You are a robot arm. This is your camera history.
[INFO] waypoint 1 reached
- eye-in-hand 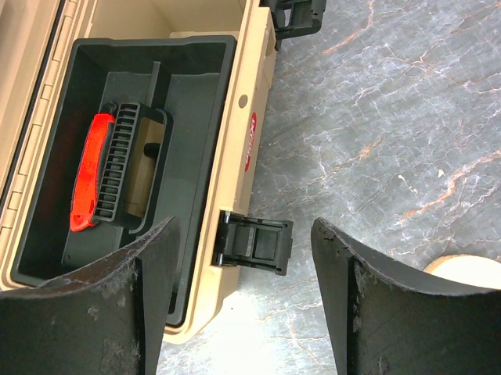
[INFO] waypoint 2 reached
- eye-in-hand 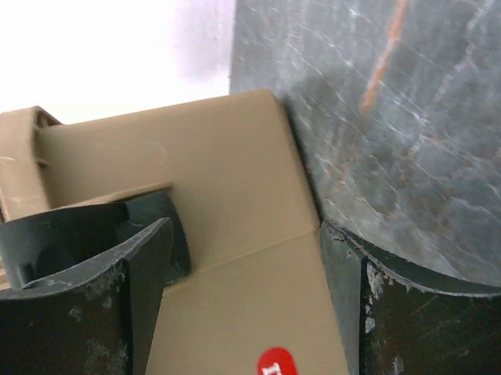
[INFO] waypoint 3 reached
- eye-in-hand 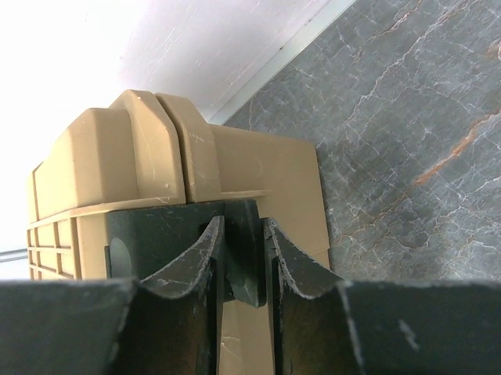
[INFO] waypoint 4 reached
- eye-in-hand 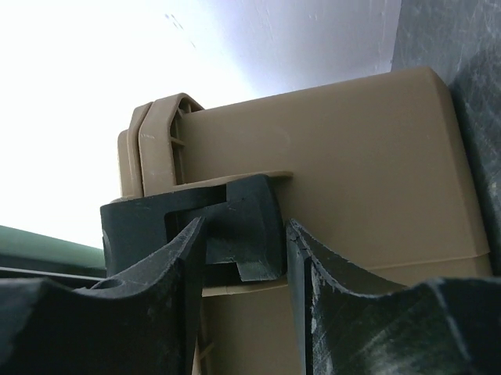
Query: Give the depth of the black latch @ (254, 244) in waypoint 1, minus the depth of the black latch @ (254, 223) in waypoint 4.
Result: 0.17 meters.
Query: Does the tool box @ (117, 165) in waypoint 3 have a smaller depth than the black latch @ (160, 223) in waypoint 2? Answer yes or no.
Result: No.
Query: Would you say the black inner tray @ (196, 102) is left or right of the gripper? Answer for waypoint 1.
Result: Left.
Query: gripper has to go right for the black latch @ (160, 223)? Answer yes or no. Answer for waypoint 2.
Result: No.
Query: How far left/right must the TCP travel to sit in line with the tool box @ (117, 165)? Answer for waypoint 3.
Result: 0.07 meters left.
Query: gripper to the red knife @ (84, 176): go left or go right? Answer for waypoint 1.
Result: Left.
